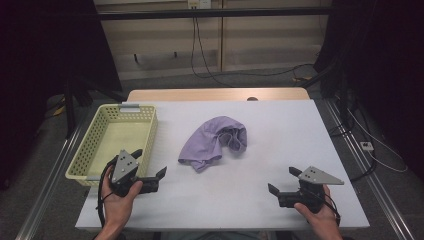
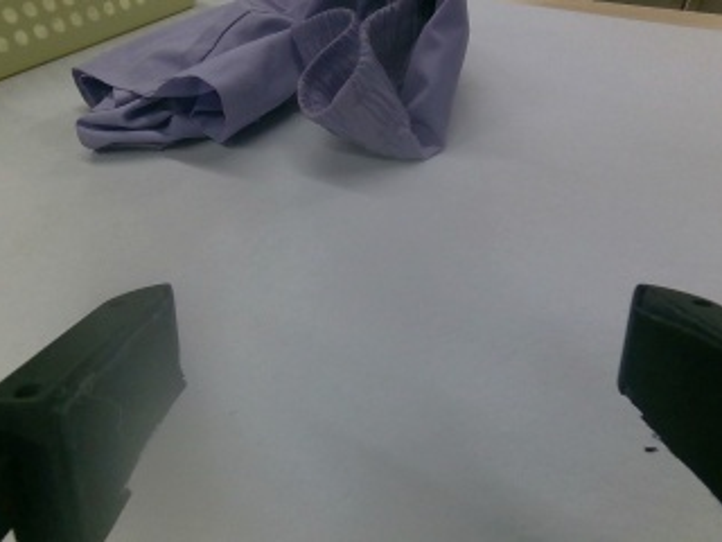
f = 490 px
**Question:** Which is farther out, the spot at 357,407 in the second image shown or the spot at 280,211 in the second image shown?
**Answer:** the spot at 280,211 in the second image shown

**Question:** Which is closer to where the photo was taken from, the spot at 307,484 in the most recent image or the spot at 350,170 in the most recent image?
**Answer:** the spot at 307,484 in the most recent image

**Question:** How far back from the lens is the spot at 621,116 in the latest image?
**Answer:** about 26.1 cm

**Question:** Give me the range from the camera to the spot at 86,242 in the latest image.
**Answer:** about 21.7 cm

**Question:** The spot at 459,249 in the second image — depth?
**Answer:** about 19.7 cm

